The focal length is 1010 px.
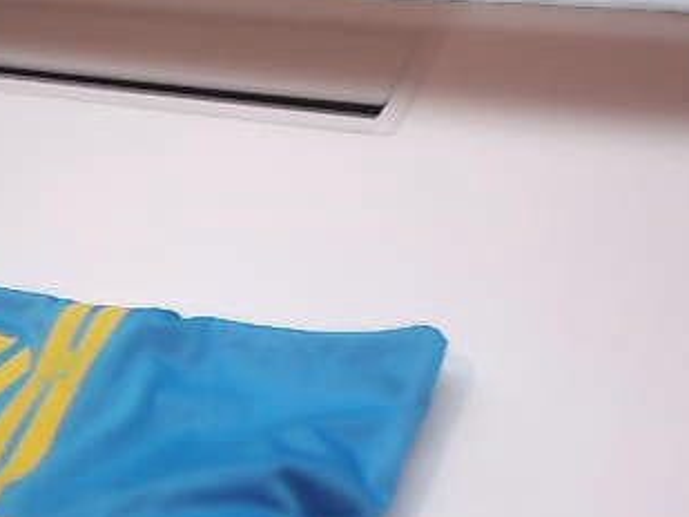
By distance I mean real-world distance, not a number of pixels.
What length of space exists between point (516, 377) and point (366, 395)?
7.1 cm

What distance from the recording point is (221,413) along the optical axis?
0.451m

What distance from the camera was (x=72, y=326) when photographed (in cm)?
49.8

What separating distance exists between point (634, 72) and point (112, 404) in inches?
14.68

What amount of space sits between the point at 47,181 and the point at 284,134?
0.490ft

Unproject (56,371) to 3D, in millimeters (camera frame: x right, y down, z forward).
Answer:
(-139, 54, 477)

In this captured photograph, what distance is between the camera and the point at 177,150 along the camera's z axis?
2.048ft

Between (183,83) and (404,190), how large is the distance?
0.192 meters

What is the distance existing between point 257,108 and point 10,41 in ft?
0.748

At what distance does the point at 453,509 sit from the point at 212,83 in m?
0.358

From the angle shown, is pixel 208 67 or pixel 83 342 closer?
pixel 83 342

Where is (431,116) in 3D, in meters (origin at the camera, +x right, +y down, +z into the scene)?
(0.051, -0.085, 0.622)

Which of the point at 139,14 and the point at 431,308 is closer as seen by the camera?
the point at 431,308

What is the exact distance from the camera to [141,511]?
38.2 cm

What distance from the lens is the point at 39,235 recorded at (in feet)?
1.898

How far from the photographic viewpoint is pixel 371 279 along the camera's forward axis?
0.527 meters

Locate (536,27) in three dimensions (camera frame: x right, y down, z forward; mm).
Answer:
(122, -148, 677)

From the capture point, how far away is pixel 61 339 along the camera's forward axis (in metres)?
0.493

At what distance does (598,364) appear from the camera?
47.5 cm

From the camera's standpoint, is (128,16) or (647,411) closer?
(647,411)

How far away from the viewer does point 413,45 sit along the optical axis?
678mm
